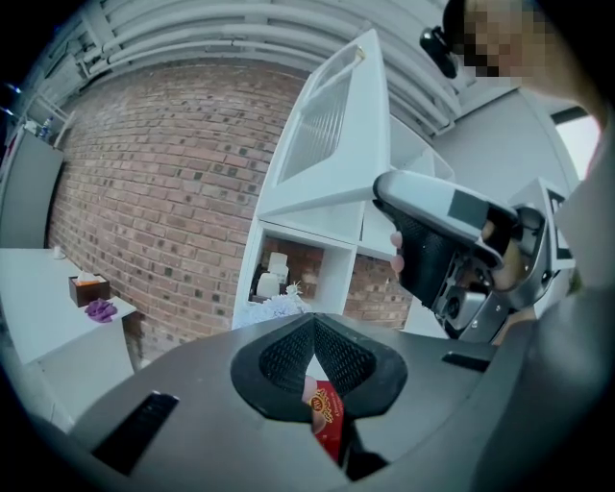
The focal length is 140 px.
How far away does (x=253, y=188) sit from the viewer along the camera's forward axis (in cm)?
61.6

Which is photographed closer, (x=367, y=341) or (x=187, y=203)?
(x=367, y=341)

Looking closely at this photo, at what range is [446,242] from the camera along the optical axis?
0.333 ft

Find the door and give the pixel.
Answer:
[327,135]

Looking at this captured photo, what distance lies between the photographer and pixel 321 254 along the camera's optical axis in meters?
0.699

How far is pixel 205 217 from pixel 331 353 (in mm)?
703

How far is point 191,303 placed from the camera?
20.89 inches

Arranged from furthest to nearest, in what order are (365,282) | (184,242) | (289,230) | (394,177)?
(365,282)
(184,242)
(289,230)
(394,177)

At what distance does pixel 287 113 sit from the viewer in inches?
25.99

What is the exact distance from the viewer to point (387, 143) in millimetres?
105

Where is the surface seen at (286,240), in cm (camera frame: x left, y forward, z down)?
(10.8, 65.5, -1.5)

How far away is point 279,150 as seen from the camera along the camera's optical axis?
337mm

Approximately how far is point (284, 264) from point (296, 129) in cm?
42.1

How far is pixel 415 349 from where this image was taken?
0.053 meters

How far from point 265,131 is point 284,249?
627 mm

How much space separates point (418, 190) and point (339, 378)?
0.134 meters

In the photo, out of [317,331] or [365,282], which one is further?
[365,282]

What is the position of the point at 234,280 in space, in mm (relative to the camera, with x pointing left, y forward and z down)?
(333, 589, 160)
